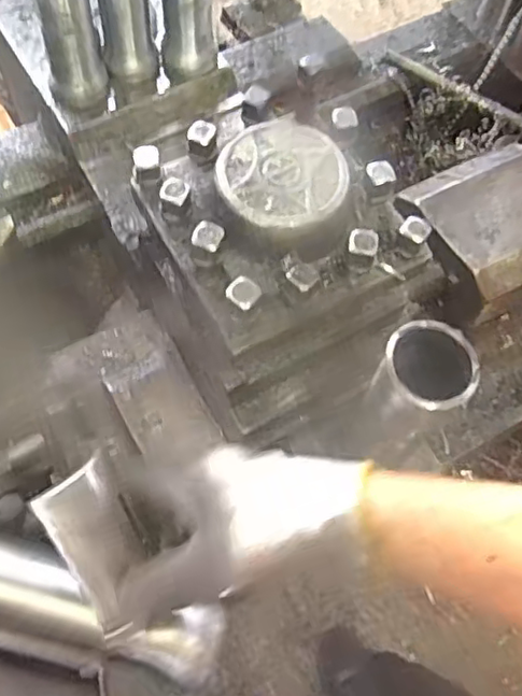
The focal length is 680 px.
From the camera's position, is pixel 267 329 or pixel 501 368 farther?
pixel 501 368

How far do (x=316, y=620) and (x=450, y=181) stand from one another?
1021 mm

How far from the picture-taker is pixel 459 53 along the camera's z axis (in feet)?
2.652

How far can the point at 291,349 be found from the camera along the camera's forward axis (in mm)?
491

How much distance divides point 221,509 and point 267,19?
62.6 centimetres

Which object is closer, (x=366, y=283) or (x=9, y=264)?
(x=366, y=283)

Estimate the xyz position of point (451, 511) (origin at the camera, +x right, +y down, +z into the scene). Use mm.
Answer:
(91, 76, 352)

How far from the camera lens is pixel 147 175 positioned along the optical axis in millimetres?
443

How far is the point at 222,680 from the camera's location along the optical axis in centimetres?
130.3

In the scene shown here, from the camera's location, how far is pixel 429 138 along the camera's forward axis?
2.713ft

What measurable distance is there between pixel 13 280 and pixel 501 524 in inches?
21.23

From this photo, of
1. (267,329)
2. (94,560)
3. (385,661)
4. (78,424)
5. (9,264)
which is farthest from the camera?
(385,661)

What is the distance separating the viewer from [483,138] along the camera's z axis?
776 millimetres

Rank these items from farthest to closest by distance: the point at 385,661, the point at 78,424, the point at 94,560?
the point at 385,661 > the point at 78,424 > the point at 94,560

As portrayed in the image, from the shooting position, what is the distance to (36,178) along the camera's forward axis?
660 mm

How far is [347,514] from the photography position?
1.170ft

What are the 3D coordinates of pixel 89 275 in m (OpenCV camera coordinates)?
(-0.191, -0.084, 0.736)

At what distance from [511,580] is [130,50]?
54.3 cm

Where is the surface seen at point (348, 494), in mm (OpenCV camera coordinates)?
(43, 71, 364)

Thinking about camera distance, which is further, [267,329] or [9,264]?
[9,264]

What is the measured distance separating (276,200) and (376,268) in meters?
0.085

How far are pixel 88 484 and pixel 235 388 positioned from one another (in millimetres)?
135

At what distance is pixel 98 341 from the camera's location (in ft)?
2.061
